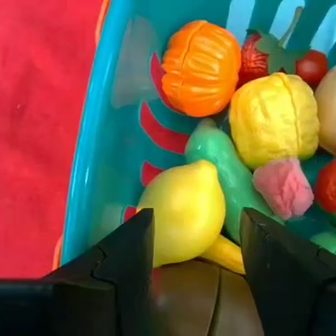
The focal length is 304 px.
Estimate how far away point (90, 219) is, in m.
0.097
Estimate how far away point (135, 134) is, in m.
0.136
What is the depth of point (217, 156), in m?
0.154
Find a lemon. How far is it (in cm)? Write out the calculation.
Location: (182, 209)
Edge pixels: (170, 168), (195, 257)
Span in the image = sqrt((195 - 170)^2 + (257 - 168)^2) = 92 px
True span: about 4.3 cm
Depth = focal length * true span / span in the image = 304 * 4.3 / 92 = 14.2 cm
